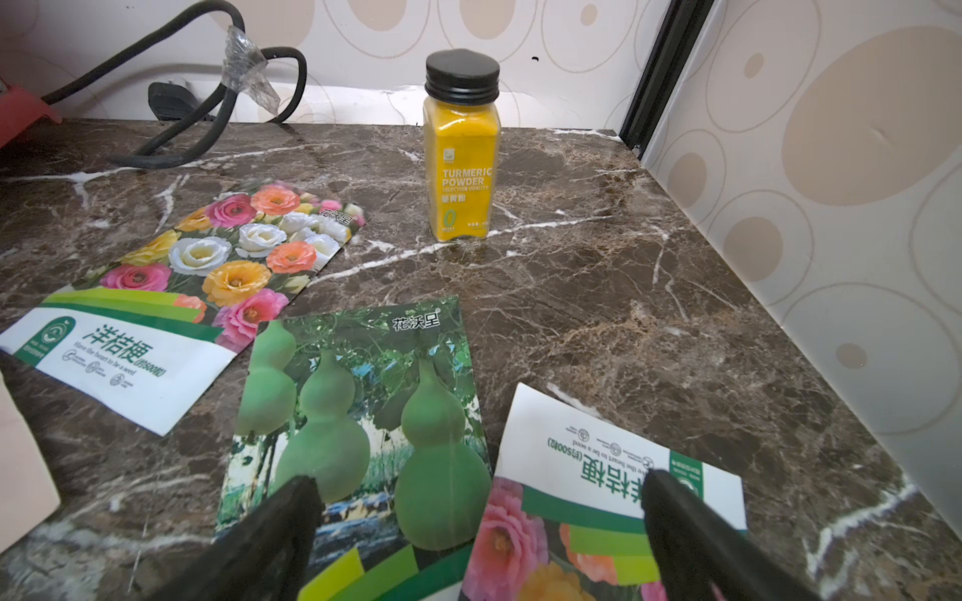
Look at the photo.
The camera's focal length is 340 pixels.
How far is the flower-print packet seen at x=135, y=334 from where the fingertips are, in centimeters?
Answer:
20.9 cm away.
